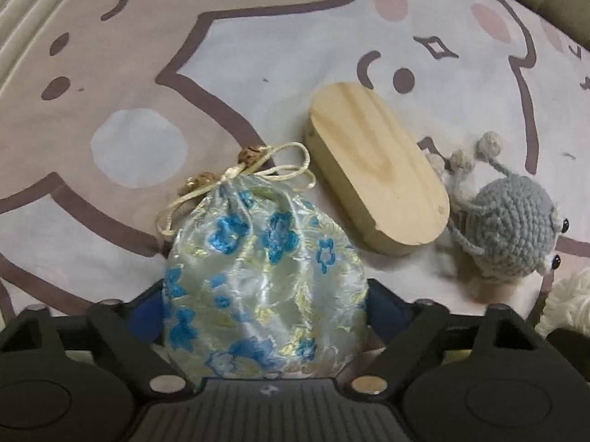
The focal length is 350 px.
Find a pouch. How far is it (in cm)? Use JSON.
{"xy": [265, 279], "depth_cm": 11.3}
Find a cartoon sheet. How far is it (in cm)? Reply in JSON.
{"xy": [269, 64], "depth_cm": 20.3}
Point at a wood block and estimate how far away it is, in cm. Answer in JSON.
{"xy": [379, 183], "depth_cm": 15.3}
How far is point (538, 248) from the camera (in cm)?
12.3
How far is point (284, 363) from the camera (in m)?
0.10
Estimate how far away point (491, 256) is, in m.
0.14
